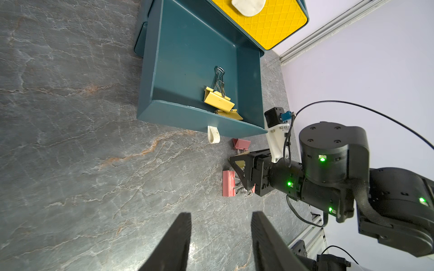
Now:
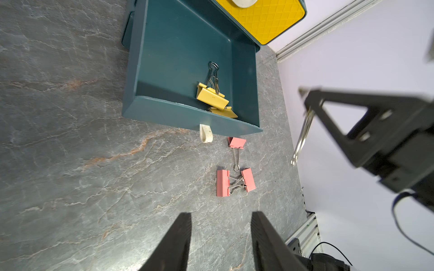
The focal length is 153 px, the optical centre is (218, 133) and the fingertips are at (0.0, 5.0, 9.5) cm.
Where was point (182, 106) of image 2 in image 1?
[193, 109]
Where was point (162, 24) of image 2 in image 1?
[172, 33]
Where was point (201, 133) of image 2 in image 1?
[209, 134]
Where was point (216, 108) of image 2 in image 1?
[222, 110]
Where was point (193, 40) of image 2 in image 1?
[200, 46]
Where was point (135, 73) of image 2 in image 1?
[151, 79]
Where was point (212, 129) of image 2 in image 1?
[219, 131]
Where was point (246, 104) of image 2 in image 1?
[251, 107]
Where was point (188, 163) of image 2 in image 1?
[195, 163]
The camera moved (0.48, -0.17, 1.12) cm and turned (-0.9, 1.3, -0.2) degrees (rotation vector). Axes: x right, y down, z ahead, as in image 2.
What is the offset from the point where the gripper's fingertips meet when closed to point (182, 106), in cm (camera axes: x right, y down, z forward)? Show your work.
Same point in image 1: (193, 109)
Lens distortion: small
Corrected for the turn = (193, 109) rotated by (0.9, -1.3, 0.2) degrees = (189, 106)
Shift in x = 189 - 182 = 7 px, too small to triangulate
Depth ≈ 14.7 cm
Right of the camera ≈ -3.5 cm
Down from the camera ≈ -2.4 cm
From the fingertips = (right, down, depth) - fingertips = (-3.5, -2.4, 14.7) - (0.0, 5.0, 9.5) = (-3.5, -7.4, 5.2) cm
Between the fingers? no
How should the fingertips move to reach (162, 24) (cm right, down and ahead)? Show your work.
Same point in image 1: (172, 33)
Lens distortion: small
Corrected for the turn = (172, 33) rotated by (0.9, -1.3, 0.2) degrees = (168, 29)
Shift in x = 168 - 162 = 6 px, too small to triangulate
Depth ≈ 21.9 cm
Right of the camera ≈ -8.1 cm
Down from the camera ≈ -14.7 cm
From the fingertips = (right, down, depth) - fingertips = (-8.1, -14.7, 21.9) - (0.0, 5.0, 9.5) = (-8.1, -19.7, 12.4) cm
Between the fingers? no
